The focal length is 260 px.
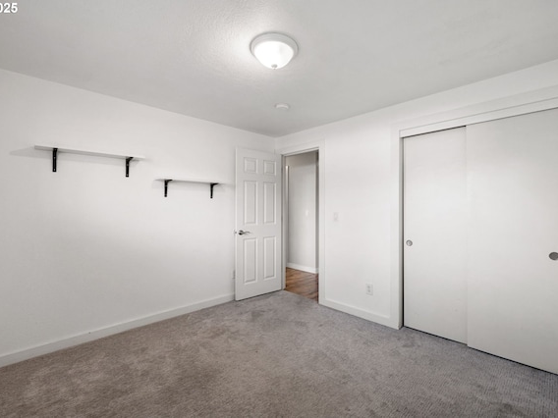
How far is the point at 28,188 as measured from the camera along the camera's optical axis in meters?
2.37

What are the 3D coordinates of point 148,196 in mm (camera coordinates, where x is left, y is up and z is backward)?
(1489, 141, -3030)

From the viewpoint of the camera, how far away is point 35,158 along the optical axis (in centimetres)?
240

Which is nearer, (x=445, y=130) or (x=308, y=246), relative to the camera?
(x=445, y=130)

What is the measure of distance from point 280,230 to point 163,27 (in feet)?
9.88

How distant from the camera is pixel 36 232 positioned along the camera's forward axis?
2.39m

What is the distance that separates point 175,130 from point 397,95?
101 inches

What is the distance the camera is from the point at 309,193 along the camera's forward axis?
17.7 ft

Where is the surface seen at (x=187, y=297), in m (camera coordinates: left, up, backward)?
(1.15, -1.12, -3.31)

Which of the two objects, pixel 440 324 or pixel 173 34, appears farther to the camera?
pixel 440 324

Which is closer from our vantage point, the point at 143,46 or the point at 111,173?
the point at 143,46

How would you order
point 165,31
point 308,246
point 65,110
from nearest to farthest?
point 165,31, point 65,110, point 308,246

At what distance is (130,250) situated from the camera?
9.49 feet

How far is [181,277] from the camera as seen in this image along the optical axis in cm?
327

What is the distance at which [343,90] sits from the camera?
2.53 meters

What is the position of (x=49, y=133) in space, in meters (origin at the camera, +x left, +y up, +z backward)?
(2.11, 0.69, -2.46)

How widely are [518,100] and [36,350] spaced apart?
4.67m

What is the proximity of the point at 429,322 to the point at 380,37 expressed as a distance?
2.68 m

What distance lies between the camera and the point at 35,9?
157cm

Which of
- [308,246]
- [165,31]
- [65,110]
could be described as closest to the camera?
[165,31]

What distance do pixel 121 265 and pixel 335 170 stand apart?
274 cm

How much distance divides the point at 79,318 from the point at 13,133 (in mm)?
1769

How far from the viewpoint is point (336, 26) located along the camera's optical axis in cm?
164
